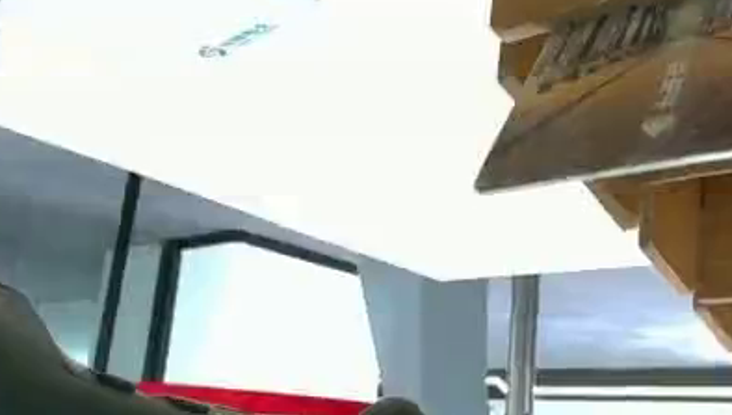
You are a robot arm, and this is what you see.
The distance from the camera to the card @ (710, 60) is 0.09 meters.
The estimated depth of the spot at pixel (387, 133) from the camera is 0.39 meters.
Seen from the camera, the spot at pixel (381, 174) lies at a depth of 0.45 meters.
The camera depth at the spot at pixel (394, 388) is 1.47 meters.
The estimated depth of the spot at pixel (104, 118) from the camera is 0.42 meters.
A string stretched from the spot at pixel (381, 174) to the spot at pixel (104, 118) would measure 0.14 meters.
